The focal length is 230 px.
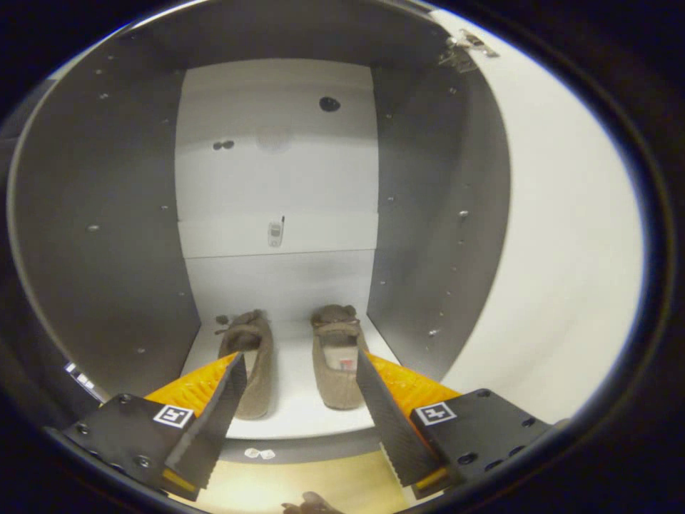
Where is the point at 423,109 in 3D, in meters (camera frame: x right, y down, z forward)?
(0.107, -0.204, 0.216)

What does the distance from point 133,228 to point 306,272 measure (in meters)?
0.29

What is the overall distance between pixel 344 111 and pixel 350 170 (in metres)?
0.13

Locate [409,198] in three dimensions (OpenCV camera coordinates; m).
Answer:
(0.091, -0.088, 0.294)

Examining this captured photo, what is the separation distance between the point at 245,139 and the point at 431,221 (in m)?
0.31

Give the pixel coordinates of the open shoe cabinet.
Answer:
(95, 228)

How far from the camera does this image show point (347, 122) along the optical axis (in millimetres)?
342

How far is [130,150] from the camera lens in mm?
151

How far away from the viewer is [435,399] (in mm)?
82

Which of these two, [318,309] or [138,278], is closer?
[138,278]

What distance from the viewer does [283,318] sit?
435mm

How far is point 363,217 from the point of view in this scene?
15.94 inches

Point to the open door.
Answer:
[559, 250]

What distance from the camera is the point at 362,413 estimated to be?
0.23m

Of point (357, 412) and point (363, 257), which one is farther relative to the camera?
point (363, 257)

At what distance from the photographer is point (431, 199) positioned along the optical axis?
0.813 feet

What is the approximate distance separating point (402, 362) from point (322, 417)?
14.9 centimetres

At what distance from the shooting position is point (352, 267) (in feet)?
1.42

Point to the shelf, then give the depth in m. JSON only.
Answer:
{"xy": [295, 400], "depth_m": 0.243}
